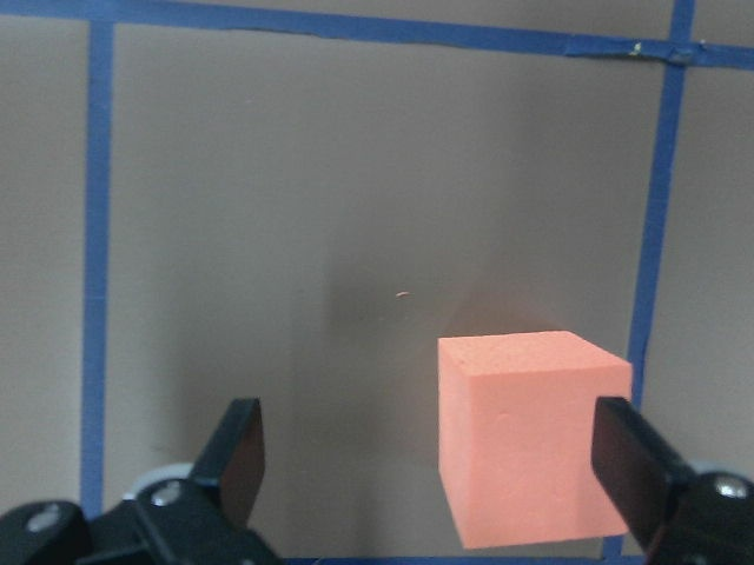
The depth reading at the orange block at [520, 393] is 18.8 cm.
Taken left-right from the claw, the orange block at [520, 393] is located 3.3 cm to the right.
